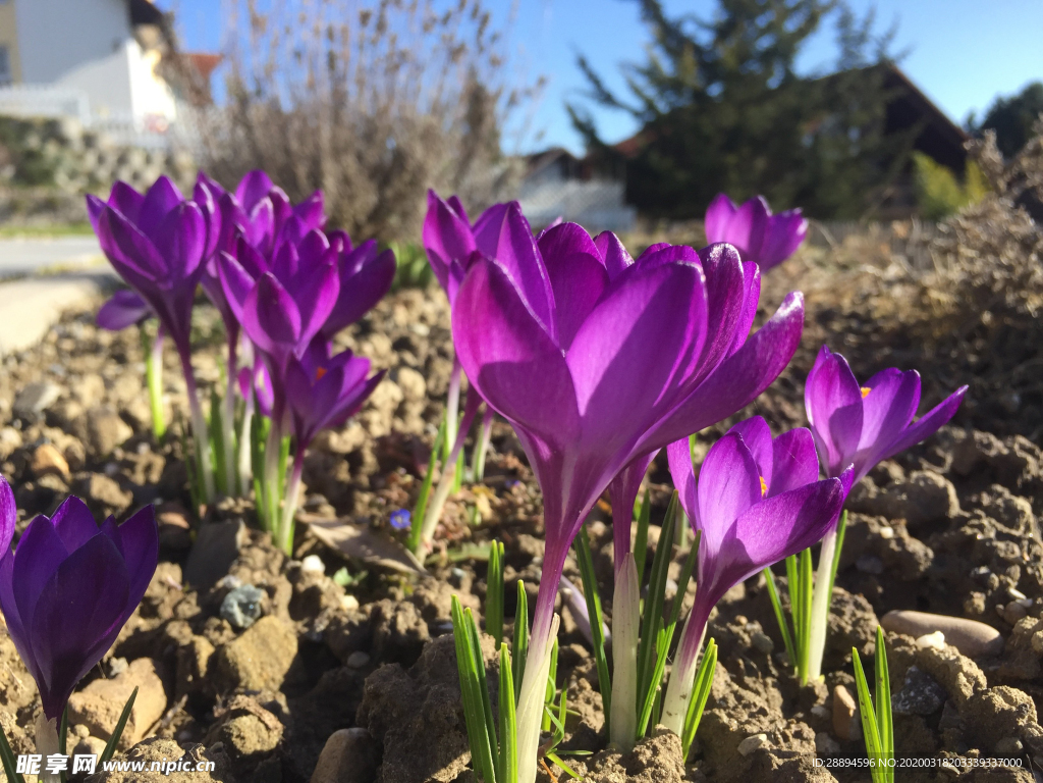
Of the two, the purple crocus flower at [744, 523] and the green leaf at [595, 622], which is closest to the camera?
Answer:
The purple crocus flower
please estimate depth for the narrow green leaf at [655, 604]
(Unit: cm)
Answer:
25.2 centimetres
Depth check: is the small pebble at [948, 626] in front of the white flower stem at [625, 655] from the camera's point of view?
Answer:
No
